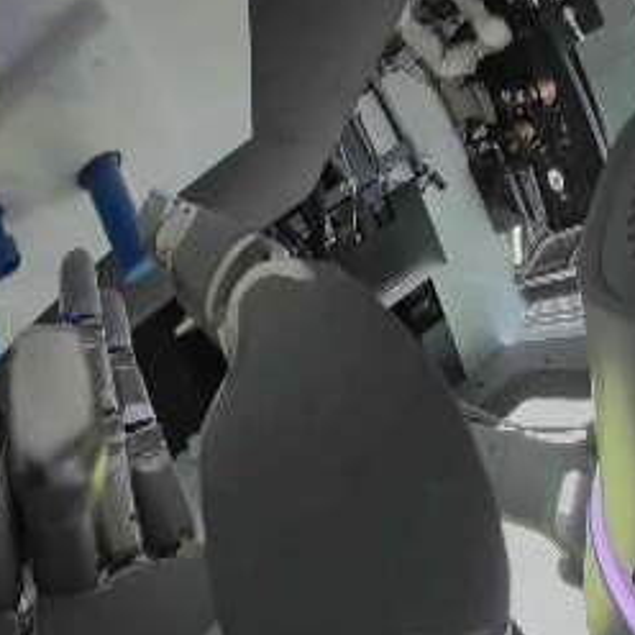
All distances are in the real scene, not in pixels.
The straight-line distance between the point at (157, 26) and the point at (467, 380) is 3635 mm.
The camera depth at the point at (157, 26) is 93 mm.
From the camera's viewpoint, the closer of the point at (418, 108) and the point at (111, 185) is the point at (111, 185).
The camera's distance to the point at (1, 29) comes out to 48 mm.
